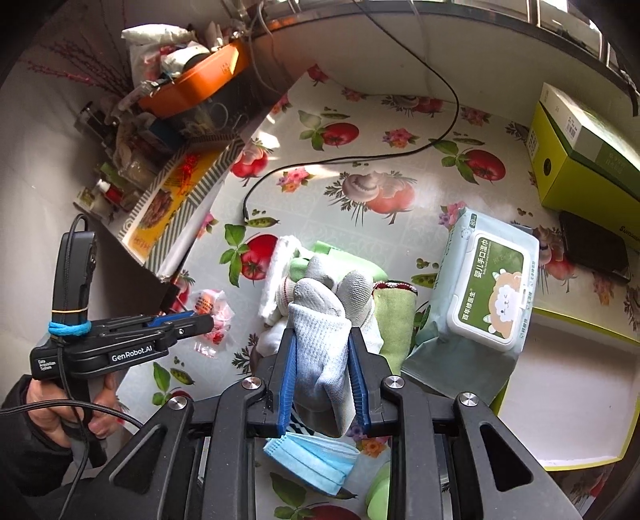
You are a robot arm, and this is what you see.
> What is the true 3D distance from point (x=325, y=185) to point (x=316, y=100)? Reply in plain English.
The 3D distance between point (x=325, y=185) and point (x=316, y=100) comes to 219 mm.
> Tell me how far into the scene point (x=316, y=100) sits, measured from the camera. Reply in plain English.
From the lens, point (x=316, y=100) is about 397 mm away.
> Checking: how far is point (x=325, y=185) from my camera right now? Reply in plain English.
Point (x=325, y=185) sits 338 mm from the camera.
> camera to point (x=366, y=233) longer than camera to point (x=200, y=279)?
no
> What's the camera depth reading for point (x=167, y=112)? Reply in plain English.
From the lens, point (x=167, y=112) is about 400 mm away.
